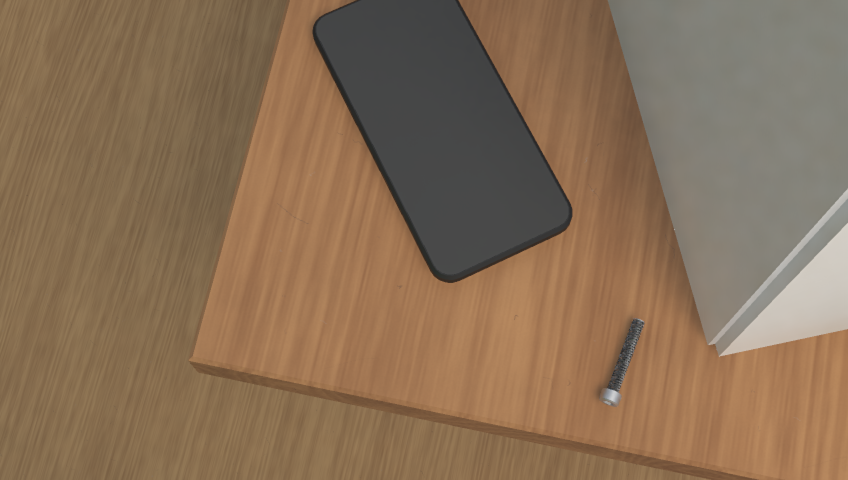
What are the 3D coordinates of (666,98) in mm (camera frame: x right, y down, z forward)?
(108, -63, 559)

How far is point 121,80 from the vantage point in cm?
138.0

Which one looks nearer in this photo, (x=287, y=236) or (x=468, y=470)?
(x=287, y=236)

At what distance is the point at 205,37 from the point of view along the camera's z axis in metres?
1.396

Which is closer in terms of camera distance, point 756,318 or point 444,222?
point 756,318

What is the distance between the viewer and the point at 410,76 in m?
0.609

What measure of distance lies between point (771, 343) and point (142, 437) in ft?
2.724

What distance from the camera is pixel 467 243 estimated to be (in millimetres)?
582

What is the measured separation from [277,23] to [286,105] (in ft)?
2.663

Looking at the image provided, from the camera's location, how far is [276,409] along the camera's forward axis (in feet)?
4.152

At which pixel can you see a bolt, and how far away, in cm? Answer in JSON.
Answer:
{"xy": [622, 365], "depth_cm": 56.5}

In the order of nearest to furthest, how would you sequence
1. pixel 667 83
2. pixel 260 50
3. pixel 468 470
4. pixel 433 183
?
pixel 667 83 → pixel 433 183 → pixel 468 470 → pixel 260 50

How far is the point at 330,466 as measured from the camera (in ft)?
4.092

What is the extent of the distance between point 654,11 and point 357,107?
0.148m

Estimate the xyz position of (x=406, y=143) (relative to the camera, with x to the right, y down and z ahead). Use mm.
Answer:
(-8, -46, 598)

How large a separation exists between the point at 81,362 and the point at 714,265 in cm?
89.0

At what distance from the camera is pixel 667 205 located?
59.5 centimetres

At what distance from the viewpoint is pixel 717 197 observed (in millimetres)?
513
